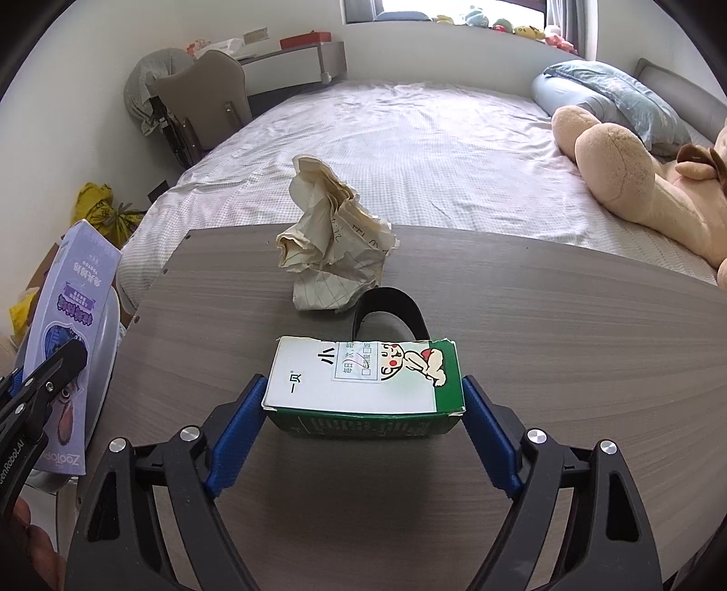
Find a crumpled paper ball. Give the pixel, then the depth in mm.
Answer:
(332, 255), 153 mm

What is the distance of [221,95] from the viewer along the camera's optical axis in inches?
31.37

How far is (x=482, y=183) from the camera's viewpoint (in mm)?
430

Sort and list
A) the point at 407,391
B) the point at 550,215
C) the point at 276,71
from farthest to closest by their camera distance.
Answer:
1. the point at 276,71
2. the point at 550,215
3. the point at 407,391

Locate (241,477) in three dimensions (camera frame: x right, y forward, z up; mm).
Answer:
(-66, 117, -92)

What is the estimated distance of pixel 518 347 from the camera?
0.149 m

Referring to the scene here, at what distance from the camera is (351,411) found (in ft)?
0.325

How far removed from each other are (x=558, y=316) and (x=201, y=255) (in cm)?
29.7

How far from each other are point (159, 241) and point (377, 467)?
0.526m

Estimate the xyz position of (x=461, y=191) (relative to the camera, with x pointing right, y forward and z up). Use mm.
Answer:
(159, 410, 184)

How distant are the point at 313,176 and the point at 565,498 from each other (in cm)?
21.9

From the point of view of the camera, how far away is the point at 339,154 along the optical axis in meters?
0.528

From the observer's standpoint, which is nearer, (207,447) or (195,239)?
(207,447)

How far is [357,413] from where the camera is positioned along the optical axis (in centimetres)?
9.9

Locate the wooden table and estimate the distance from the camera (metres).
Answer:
[545,341], 0.148 metres

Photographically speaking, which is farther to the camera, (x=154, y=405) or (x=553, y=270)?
(x=553, y=270)

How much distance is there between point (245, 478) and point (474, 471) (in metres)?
0.118

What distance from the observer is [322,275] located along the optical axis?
16.2cm

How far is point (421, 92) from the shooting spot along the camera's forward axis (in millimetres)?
930
